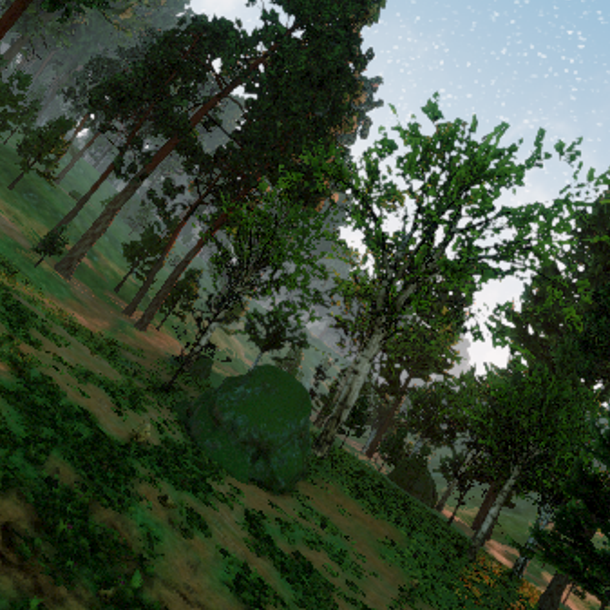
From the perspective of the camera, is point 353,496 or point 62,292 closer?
point 353,496

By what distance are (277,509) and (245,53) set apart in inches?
1550

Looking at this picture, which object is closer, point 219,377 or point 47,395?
point 47,395

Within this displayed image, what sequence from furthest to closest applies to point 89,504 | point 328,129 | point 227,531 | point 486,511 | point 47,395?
point 486,511, point 328,129, point 227,531, point 47,395, point 89,504

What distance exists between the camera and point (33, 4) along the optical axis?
6851 cm

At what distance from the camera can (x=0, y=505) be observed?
11078 millimetres

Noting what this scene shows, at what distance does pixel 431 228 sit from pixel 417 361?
110 ft

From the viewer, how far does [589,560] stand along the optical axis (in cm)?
2266

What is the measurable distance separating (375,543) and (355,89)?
33119mm

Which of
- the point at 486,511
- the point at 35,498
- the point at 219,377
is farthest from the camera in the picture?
the point at 486,511

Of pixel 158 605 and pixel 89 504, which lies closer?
pixel 158 605

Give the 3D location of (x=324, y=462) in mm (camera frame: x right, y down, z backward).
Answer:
(988, 8223, -32881)

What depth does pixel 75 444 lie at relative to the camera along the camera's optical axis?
1557 cm

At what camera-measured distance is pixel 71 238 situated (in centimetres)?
5577

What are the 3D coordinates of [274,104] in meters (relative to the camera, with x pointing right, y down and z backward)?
(-2.51, -16.17, -44.36)

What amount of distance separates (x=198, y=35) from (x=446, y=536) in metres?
42.7

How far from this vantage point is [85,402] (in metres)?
19.7

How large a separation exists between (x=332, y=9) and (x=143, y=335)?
29704mm

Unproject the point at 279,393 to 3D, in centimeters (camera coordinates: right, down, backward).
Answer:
(-139, 439, -3108)

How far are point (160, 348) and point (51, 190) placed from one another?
96.2 feet

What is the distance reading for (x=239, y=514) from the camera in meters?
21.6

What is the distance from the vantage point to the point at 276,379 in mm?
32023

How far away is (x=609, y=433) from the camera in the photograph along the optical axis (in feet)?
82.6
